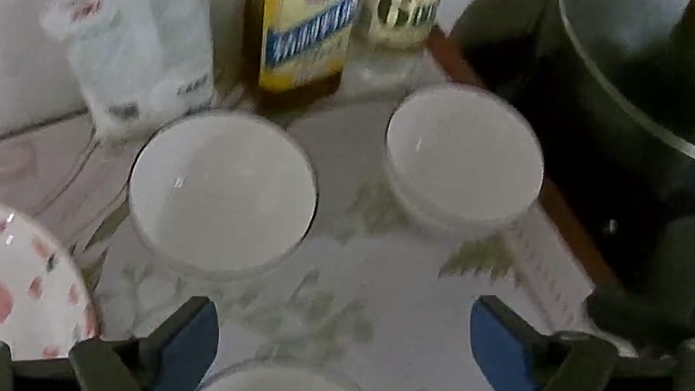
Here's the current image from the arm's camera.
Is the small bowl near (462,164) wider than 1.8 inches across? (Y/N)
Y.
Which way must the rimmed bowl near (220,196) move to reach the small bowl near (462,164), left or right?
Right.
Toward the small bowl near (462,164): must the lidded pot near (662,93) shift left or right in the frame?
Left.
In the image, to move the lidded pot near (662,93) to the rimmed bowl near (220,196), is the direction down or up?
Down.
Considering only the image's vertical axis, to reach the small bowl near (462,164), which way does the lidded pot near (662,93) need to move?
Down.
